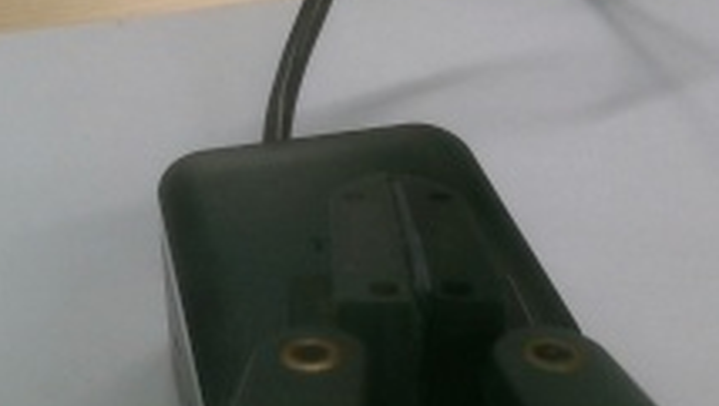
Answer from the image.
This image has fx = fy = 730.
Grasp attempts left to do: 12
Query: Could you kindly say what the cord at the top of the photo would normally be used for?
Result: Carrying power or signals
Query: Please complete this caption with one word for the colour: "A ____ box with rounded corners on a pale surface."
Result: Black
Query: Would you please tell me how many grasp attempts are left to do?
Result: 12 grasp attempts
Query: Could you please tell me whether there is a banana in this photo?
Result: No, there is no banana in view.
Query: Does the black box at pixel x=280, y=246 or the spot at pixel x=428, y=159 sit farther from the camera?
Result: The spot at pixel x=428, y=159.
